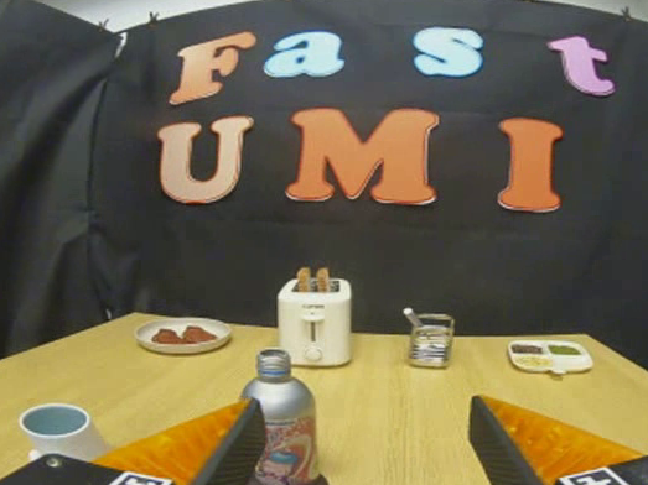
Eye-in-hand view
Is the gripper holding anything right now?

No, the gripper's jaws are open and there is nothing held between them.

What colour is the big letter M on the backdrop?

The letter M is orange.

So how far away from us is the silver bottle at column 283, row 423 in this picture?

32.8 cm

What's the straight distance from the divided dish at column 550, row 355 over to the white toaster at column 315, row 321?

50.9 cm

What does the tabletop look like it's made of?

Light-coloured wood

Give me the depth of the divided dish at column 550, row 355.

71.8 cm

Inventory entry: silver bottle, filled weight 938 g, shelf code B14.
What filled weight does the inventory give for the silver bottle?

The inventory lists its filled weight as 938 g.

